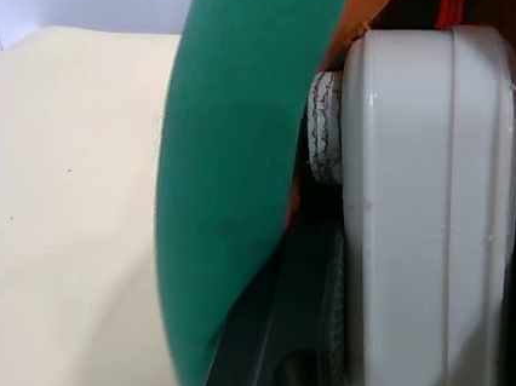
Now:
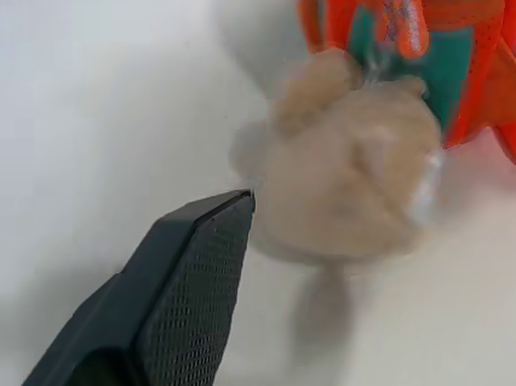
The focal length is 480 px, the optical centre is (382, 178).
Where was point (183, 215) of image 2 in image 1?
on the gripper
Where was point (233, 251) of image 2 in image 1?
on the gripper
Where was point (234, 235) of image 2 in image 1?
on the gripper
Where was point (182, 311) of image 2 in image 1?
on the gripper
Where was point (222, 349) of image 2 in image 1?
on the gripper
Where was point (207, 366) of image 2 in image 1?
on the gripper
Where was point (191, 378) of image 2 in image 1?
on the gripper
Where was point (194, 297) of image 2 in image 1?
on the gripper
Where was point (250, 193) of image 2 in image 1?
on the gripper
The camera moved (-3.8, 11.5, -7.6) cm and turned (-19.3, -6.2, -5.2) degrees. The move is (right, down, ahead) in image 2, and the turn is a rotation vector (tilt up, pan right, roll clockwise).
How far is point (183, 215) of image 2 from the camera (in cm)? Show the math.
Match in image 1: it moves with the camera, so can't triangulate
Depth by eye ≈ 8.2 cm
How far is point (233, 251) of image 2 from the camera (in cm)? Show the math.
Match in image 1: it moves with the camera, so can't triangulate
Depth by eye ≈ 9.3 cm
